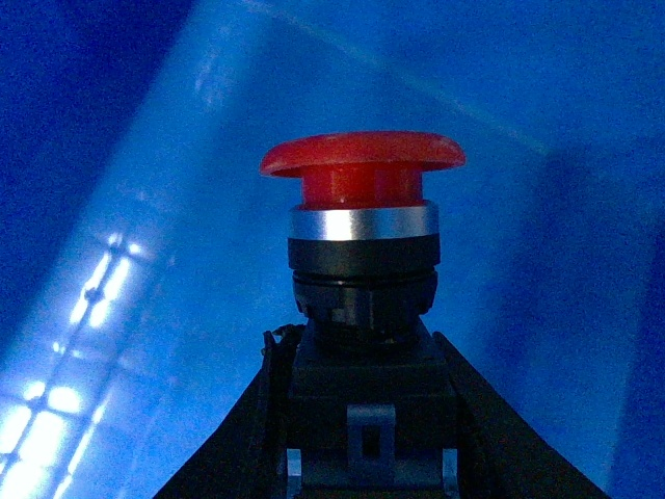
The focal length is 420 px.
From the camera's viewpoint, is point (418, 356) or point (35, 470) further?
point (35, 470)

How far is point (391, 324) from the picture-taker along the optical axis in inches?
3.09

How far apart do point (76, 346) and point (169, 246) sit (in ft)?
0.198

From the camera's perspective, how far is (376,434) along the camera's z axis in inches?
2.88

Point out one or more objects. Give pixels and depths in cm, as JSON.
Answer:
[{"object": "red button", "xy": [362, 173], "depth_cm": 7.7}]

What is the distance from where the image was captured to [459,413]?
7.7 centimetres

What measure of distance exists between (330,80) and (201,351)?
0.522 ft

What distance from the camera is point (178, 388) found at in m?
0.190

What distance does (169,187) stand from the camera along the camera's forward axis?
0.203m

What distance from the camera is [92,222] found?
194 millimetres

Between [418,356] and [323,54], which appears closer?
[418,356]

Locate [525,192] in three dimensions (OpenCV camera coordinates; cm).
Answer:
(11.3, -3.6, 24.2)

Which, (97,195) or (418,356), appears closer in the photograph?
(418,356)

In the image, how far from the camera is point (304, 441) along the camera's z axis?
76 millimetres

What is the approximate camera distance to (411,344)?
0.270ft

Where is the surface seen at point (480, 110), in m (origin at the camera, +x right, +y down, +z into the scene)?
(0.086, -0.084, 0.241)

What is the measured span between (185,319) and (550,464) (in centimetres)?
16.7

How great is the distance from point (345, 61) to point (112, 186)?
141 mm
